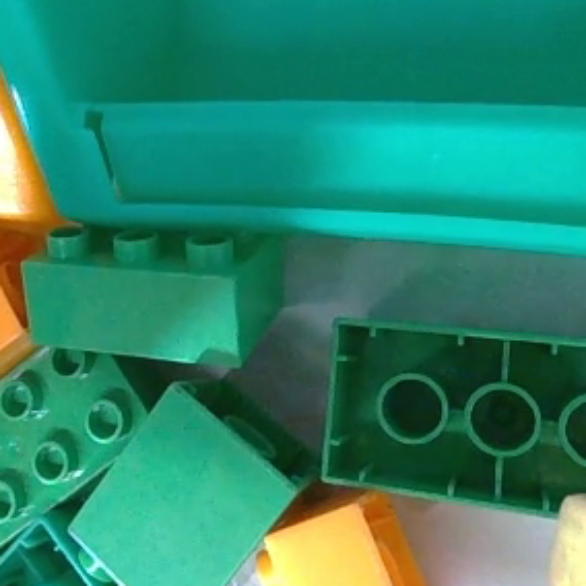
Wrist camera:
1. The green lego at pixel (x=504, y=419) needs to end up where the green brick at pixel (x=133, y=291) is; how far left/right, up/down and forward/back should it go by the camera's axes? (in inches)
2.7 inches left / 0.9 inches up / 0.5 inches forward
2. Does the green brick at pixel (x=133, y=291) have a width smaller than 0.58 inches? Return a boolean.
False
